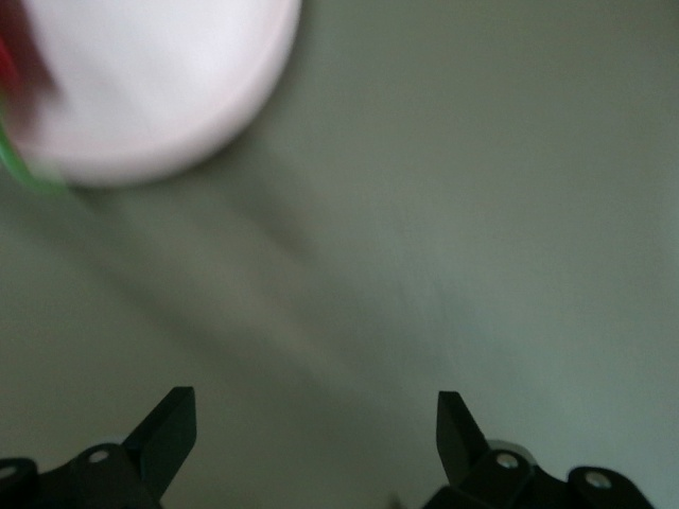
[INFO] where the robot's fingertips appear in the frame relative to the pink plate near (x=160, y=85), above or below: below
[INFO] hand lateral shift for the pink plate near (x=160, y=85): left by 3.3 inches
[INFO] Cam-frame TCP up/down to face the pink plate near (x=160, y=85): up
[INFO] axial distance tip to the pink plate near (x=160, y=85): 2.2 inches
